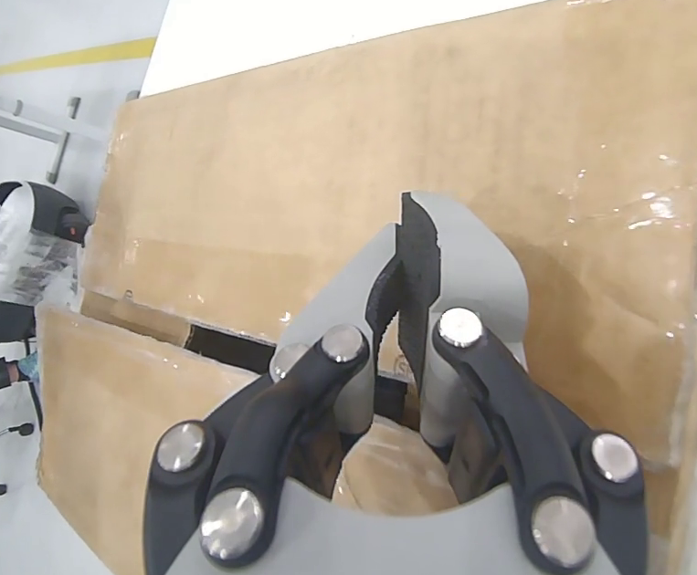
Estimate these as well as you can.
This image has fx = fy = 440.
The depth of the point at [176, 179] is 22.6 centimeters.
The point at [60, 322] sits 25.7 centimeters from the camera.
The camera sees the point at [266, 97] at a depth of 18.9 centimeters.
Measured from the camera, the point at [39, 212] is 187.2 centimeters away.
